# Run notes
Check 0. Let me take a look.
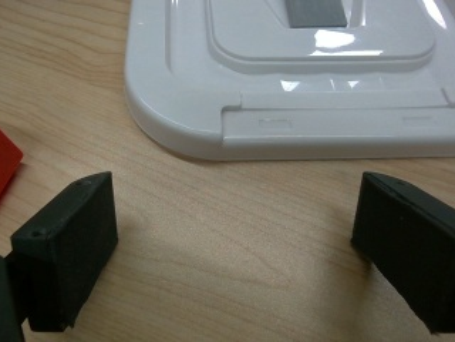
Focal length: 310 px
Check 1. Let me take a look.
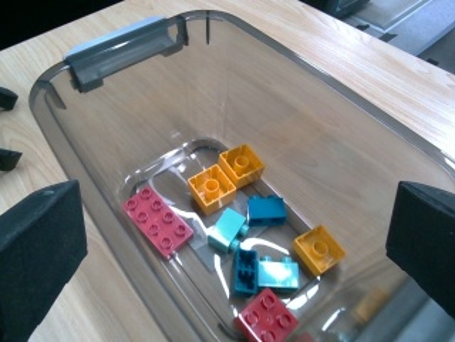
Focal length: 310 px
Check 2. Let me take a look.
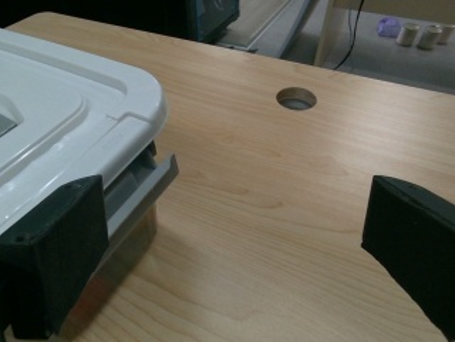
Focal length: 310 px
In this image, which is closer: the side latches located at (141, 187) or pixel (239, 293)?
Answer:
the side latches located at (141, 187)
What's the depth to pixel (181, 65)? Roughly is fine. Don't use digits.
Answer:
forty-five centimetres
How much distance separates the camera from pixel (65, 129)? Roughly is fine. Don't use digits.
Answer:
sixteen centimetres
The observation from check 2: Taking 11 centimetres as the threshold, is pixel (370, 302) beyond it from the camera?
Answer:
yes
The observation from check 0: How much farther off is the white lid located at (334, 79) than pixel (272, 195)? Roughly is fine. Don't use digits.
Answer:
two centimetres
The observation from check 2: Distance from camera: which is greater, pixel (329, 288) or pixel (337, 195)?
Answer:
pixel (337, 195)
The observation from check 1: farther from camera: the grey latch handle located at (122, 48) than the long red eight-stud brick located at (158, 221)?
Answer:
no
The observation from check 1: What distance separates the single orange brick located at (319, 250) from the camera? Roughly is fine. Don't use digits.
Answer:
twenty-six centimetres
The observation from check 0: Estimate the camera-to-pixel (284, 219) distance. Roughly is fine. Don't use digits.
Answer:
eleven centimetres
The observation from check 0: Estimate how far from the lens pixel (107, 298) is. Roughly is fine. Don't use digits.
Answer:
nine centimetres
